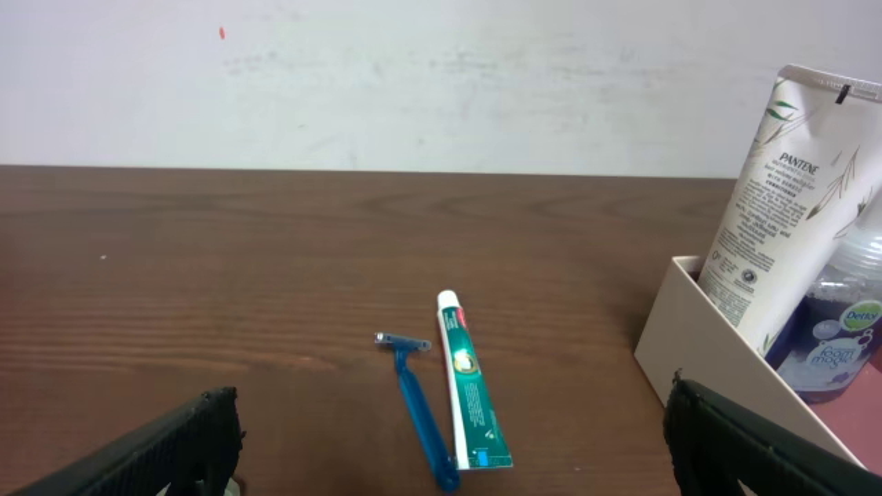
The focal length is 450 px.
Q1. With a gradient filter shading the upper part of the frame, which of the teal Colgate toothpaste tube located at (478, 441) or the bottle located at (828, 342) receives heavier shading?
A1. the bottle

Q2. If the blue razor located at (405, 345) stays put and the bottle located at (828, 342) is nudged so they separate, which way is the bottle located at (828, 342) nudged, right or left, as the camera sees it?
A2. right

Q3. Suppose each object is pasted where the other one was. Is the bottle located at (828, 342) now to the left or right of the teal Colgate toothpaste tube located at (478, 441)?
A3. left

